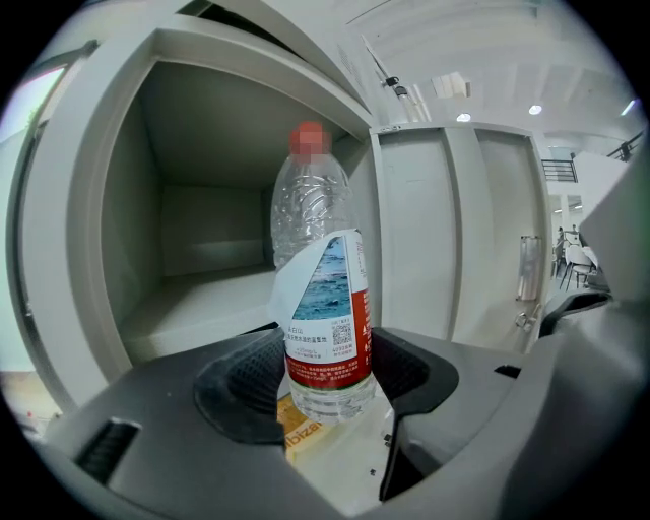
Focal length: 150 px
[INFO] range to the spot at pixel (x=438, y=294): 17 cm
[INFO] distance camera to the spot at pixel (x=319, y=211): 8 cm
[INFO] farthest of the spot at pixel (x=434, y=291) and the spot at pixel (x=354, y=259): the spot at pixel (x=434, y=291)
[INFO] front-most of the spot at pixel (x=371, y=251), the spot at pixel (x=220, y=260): the spot at pixel (x=371, y=251)
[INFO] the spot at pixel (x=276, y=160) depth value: 27 cm
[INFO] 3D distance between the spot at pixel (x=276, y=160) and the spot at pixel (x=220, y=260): 30 cm
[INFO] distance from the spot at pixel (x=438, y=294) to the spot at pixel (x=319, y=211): 19 cm
